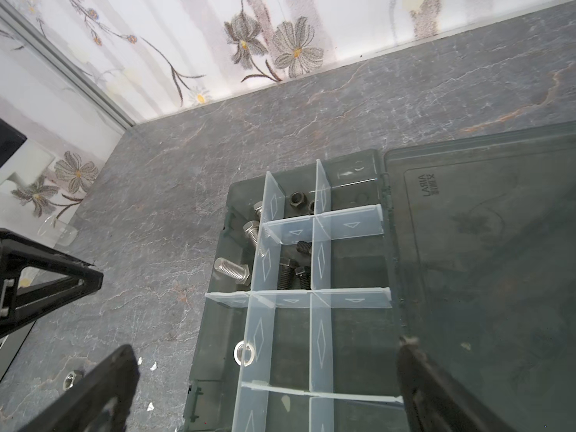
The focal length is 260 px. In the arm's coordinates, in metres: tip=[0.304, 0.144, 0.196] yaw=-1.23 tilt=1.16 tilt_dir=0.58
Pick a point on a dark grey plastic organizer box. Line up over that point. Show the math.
Dark grey plastic organizer box: pixel (470, 239)
Where the gripper would land: (348, 392)
Error right in the picture ≈ 0.120 m
Error up in the picture ≈ 0.112 m
Picture right, in the arm's axes = (cos(yaw), sin(yaw)) = (cos(-1.23), sin(-1.23)) = (0.334, -0.942)
Picture up, in the arm's axes = (-sin(yaw), cos(yaw)) = (0.942, 0.334)
Move = error right * picture right + error up * picture up = 0.120 * (0.334, -0.942) + 0.112 * (0.942, 0.334) = (0.146, -0.076) m
Goal = tip + move = (0.304, 0.144) + (0.146, -0.076) = (0.450, 0.068) m
Length of the move = sqrt(0.146^2 + (-0.076)^2) = 0.165 m
Lined up to begin with (within 0.02 m)? 0.165 >= 0.02, so no
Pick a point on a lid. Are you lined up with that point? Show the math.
Lid: pixel (509, 208)
Where the gripper would land: (348, 392)
Error right in the picture ≈ 0.158 m
Error up in the picture ≈ 0.132 m
Picture right, in the arm's axes = (cos(yaw), sin(yaw)) = (cos(-1.23), sin(-1.23)) = (0.334, -0.942)
Picture up, in the arm's axes = (-sin(yaw), cos(yaw)) = (0.942, 0.334)
Move = error right * picture right + error up * picture up = 0.158 * (0.334, -0.942) + 0.132 * (0.942, 0.334) = (0.177, -0.105) m
Goal = tip + move = (0.304, 0.144) + (0.177, -0.105) = (0.481, 0.039) m
Length of the move = sqrt(0.177^2 + (-0.105)^2) = 0.206 m
Lined up (within 0.02 m)? 0.206 >= 0.02, so no
